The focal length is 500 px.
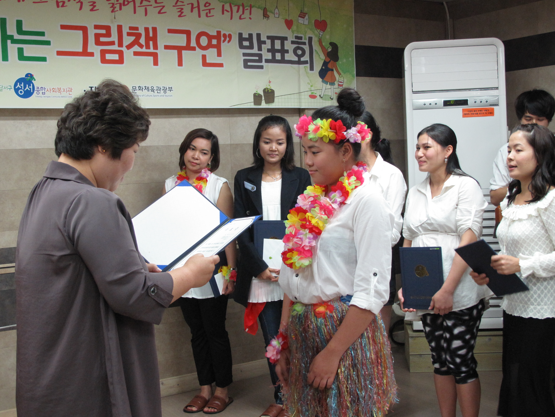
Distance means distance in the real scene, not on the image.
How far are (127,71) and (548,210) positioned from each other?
99.7 inches

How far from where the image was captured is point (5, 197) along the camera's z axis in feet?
9.91

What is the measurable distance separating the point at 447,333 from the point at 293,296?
1107mm

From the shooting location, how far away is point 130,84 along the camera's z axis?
3.21m

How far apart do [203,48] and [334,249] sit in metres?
2.32

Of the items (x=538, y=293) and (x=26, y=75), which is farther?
(x=26, y=75)

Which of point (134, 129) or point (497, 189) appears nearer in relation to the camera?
point (134, 129)

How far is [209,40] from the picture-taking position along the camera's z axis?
135 inches

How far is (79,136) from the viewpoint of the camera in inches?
49.1

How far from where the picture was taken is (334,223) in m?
1.56

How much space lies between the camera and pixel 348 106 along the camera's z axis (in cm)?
163

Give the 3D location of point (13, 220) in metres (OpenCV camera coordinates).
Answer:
(-1.60, 0.07, 3.04)

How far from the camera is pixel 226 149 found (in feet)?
11.8

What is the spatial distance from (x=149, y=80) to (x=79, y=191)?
2238 mm

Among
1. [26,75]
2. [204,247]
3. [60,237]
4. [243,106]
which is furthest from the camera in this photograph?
[243,106]

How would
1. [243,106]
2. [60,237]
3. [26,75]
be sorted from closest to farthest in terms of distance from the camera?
[60,237] → [26,75] → [243,106]

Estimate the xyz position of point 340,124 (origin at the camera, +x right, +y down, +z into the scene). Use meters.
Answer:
(0.19, -0.26, 1.54)

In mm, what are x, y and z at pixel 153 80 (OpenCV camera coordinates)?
(-813, -840, 3272)

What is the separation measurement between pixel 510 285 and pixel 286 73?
2253mm

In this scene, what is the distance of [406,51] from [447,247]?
1.79 m

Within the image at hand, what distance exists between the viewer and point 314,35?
3789 mm

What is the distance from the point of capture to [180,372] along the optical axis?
3.48m

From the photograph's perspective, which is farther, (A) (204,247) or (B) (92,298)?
(A) (204,247)
